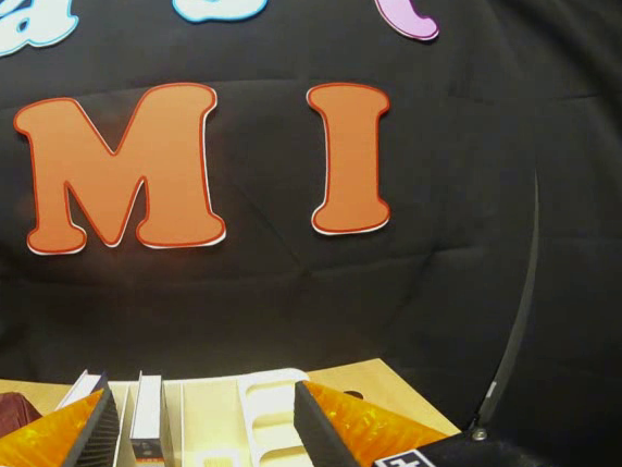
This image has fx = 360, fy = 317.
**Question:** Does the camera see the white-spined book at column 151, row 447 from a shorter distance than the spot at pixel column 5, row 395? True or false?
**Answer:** true

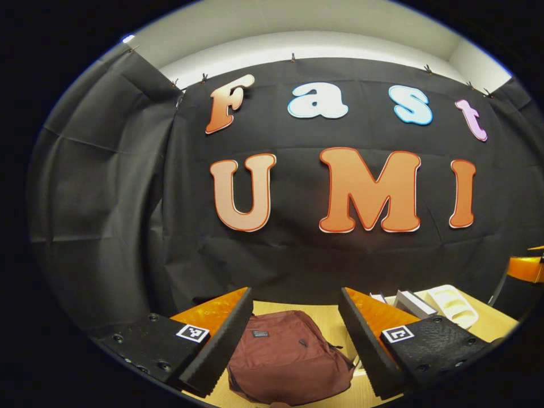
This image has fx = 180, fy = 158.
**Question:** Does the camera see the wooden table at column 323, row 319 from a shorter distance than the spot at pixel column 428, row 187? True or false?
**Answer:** false

